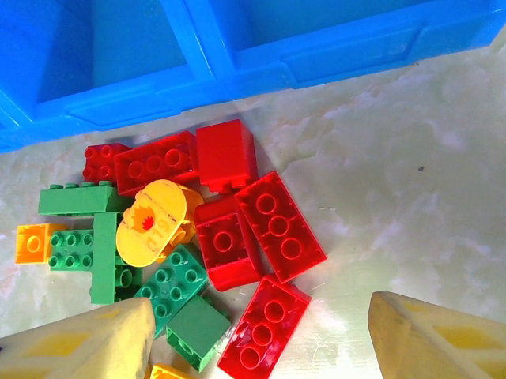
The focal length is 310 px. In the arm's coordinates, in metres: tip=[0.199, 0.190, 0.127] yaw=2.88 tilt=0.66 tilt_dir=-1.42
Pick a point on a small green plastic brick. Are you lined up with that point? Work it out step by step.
Small green plastic brick: pixel (198, 327)
Spot straight below the gripper: (313, 272)
Gap right in the picture ≈ -0.072 m
Gap up in the picture ≈ -0.033 m
Picture right, in the arm's axes = (cos(yaw), sin(yaw)) = (cos(2.88), sin(2.88)) = (-0.966, 0.259)
Picture up, in the arm's axes = (-sin(yaw), cos(yaw)) = (-0.259, -0.966)
Move = gap right * picture right + gap up * picture up = -0.072 * (-0.966, 0.259) + (-0.033) * (-0.259, -0.966) = (0.078, 0.013) m
Goal = tip + move = (0.199, 0.190) + (0.078, 0.013) = (0.277, 0.203) m
Length of the move = sqrt(0.078^2 + 0.013^2) = 0.079 m
Lined up (within 0.02 m)? 0.079 >= 0.02, so no
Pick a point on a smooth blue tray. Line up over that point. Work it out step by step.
Smooth blue tray: pixel (88, 65)
Spot straight below the gripper: (313, 272)
Gap right in the picture ≈ -0.189 m
Gap up in the picture ≈ 0.179 m
Picture right, in the arm's axes = (cos(yaw), sin(yaw)) = (cos(2.88), sin(2.88)) = (-0.966, 0.259)
Picture up, in the arm's axes = (-sin(yaw), cos(yaw)) = (-0.259, -0.966)
Move = gap right * picture right + gap up * picture up = -0.189 * (-0.966, 0.259) + 0.179 * (-0.259, -0.966) = (0.136, -0.222) m
Goal = tip + move = (0.199, 0.190) + (0.136, -0.222) = (0.335, -0.032) m
Length of the move = sqrt(0.136^2 + (-0.222)^2) = 0.260 m
Lined up before the move (within 0.02 m)? 0.260 >= 0.02, so no
